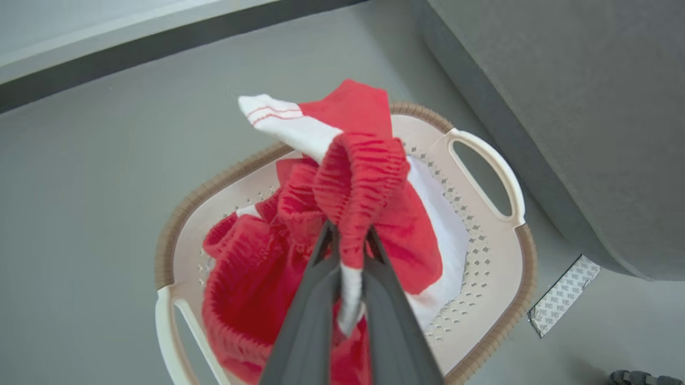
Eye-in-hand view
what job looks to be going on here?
it looks like laundry is being moved into or out of a container.
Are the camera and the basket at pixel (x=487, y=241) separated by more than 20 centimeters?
yes
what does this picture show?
a dark gripper holding a red and white piece of clothing over a pale basket on a grey floor.
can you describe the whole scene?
a pale oval basket with a brown rim and two handles sits on a grey floor, with red and white fabric in it. dark gripper fingers come in from the bottom and pinch some of the red and white cloth. there's a big grey block-like thing at the upper right and a small silvery patterned strip on the floor near the basket.
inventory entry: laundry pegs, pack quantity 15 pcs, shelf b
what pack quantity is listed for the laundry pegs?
15 pcs
